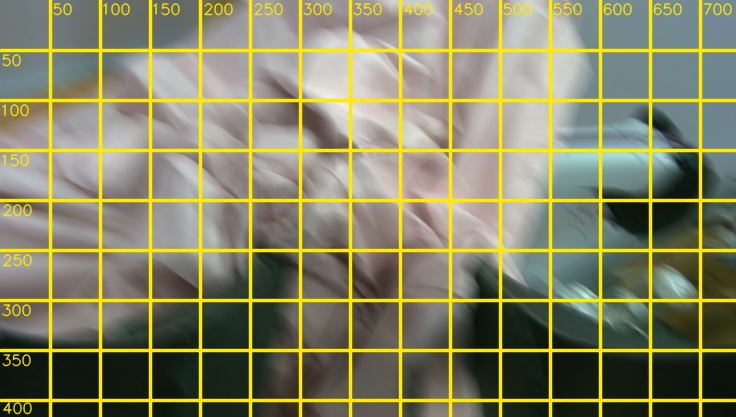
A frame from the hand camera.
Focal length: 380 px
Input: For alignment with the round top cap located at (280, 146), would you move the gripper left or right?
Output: Hmm, left.
